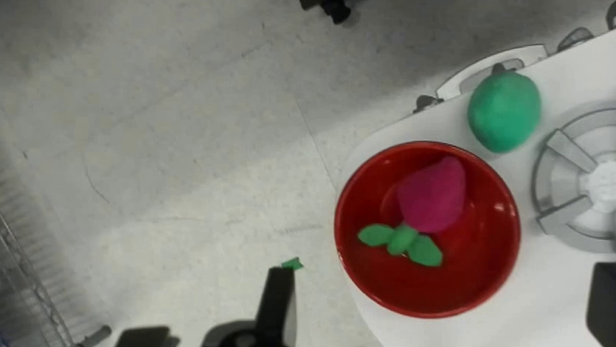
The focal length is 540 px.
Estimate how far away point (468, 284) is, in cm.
48.7
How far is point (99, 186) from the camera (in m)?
1.135
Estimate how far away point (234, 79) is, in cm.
102.5
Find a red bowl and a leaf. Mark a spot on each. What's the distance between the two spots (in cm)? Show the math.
Red bowl: pixel (424, 292), depth ~ 50.5 cm
Leaf: pixel (424, 253), depth ~ 51.5 cm
Difference across the image ~ 3.6 cm
Depth difference = 51.5 - 50.5 = 1.0 cm
Total distance = sqrt(difference across the image**2 + depth difference**2) = sqrt(3.6**2 + 1.0**2) = 3.7 cm
